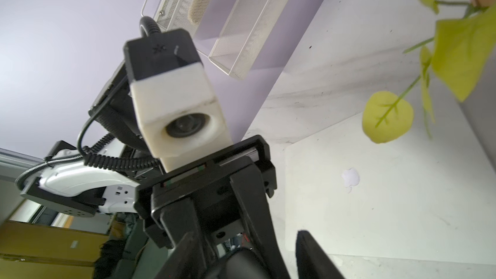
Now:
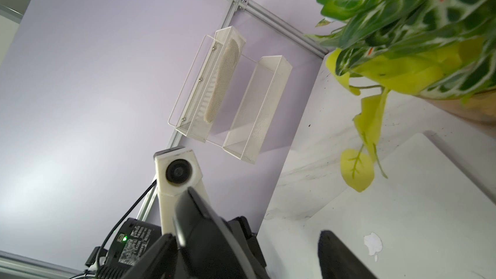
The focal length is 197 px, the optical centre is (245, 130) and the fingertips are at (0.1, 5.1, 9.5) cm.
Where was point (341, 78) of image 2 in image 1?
out of view
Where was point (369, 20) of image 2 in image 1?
out of view
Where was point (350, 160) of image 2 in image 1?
[381, 106]
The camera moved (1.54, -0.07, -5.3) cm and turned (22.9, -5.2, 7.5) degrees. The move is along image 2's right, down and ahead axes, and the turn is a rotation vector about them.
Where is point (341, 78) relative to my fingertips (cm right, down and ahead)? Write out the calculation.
Match in image 1: out of view, so can't triangulate
Depth ≈ 17.8 cm
Right of the camera ≈ 8.7 cm
Down from the camera ≈ -4.3 cm
From the fingertips = (right, down, depth) - fingertips = (8.7, -4.3, 17.8) - (0.1, 5.1, 9.5) = (8.6, -9.4, 8.3) cm
Between the fingers? no
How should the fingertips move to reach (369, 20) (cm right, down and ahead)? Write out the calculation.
Match in image 1: out of view, so can't triangulate
Depth ≈ 13.7 cm
Right of the camera ≈ 8.7 cm
Down from the camera ≈ -7.1 cm
From the fingertips = (right, down, depth) - fingertips = (8.7, -7.1, 13.7) - (0.1, 5.1, 9.5) = (8.6, -12.2, 4.2) cm
Between the fingers? no
